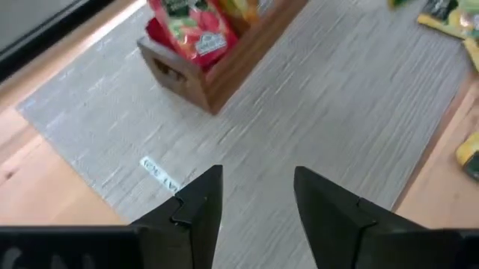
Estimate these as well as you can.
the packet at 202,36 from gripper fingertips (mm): 166
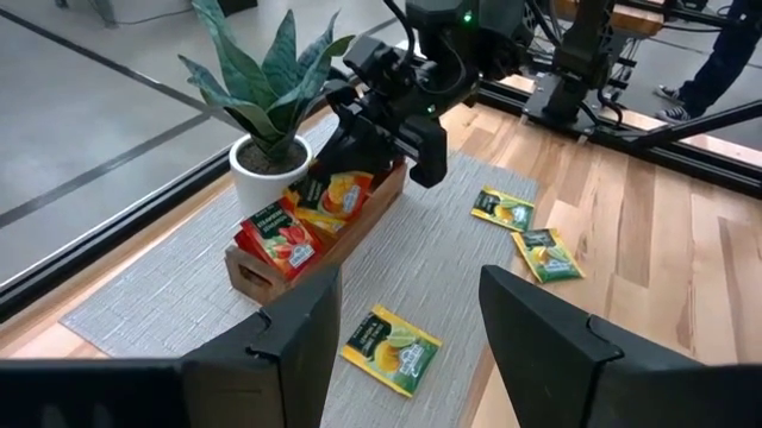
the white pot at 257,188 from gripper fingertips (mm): 353
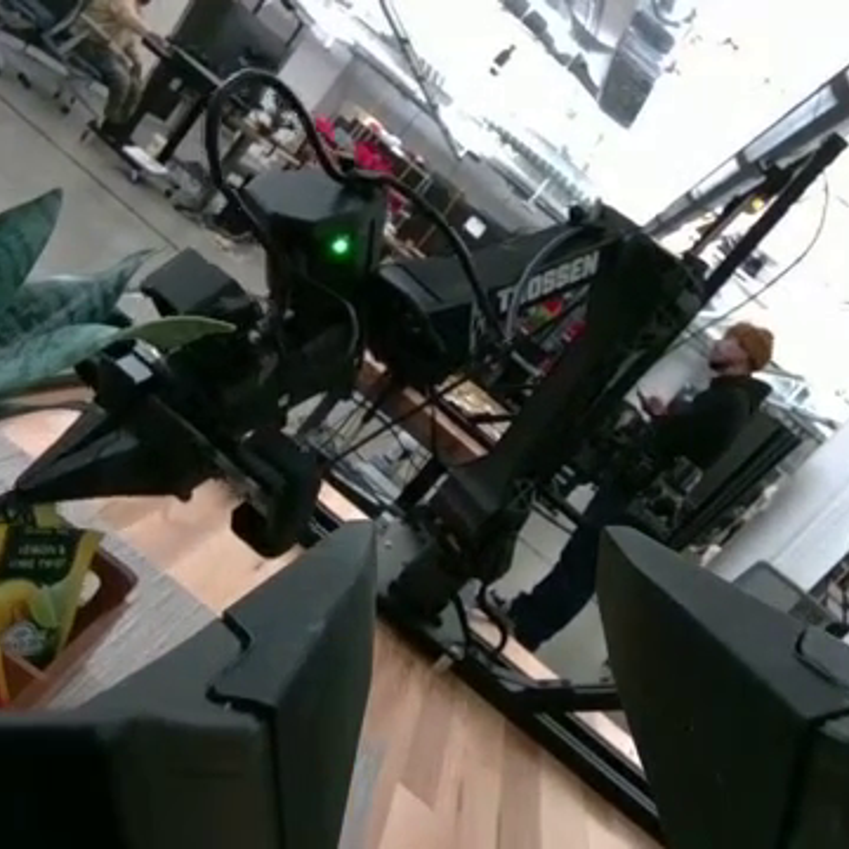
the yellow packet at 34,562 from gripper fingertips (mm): 330
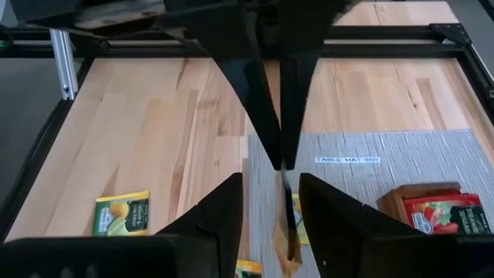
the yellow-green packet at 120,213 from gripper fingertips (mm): 315
